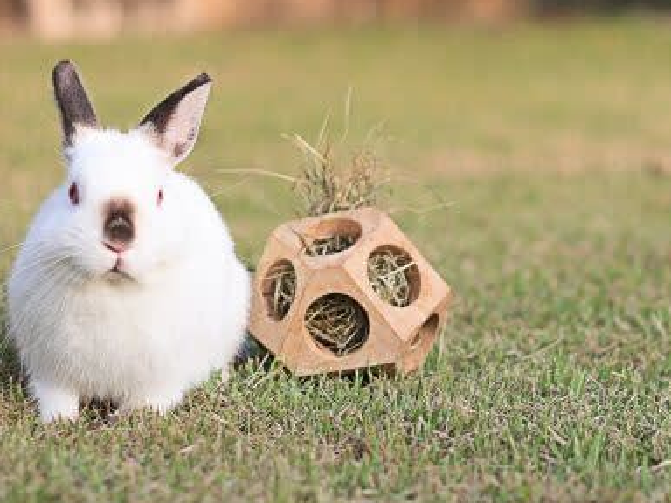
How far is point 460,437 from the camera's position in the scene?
371 centimetres

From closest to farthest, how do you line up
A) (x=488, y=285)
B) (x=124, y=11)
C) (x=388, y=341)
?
(x=388, y=341)
(x=488, y=285)
(x=124, y=11)

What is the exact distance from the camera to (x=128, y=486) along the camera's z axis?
335 cm

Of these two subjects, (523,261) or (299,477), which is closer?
(299,477)

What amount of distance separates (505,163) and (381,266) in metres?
4.30

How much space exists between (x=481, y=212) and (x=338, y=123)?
3197 mm

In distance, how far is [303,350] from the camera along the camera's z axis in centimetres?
415

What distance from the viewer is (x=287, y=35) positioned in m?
14.5

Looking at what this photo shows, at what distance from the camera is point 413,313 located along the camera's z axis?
4139 mm

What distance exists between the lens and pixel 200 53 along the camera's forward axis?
1325 centimetres

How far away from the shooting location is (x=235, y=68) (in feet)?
41.3

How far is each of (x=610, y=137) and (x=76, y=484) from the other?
657 cm

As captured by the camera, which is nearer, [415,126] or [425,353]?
[425,353]

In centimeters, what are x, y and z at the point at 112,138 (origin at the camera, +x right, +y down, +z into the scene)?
(-50, -26, 383)

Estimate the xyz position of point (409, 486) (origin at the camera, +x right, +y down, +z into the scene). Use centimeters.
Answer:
(15, 48, 342)

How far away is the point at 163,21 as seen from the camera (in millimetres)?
15020

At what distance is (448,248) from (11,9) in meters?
9.82

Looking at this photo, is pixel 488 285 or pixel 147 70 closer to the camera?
pixel 488 285

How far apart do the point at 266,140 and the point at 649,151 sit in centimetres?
208

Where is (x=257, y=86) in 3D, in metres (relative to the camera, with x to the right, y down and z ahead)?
(-0.54, -1.14, 11.66)

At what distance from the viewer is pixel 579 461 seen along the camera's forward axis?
11.5 ft

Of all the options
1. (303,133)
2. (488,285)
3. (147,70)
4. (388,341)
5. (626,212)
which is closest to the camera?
(388,341)

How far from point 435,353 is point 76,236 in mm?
1215
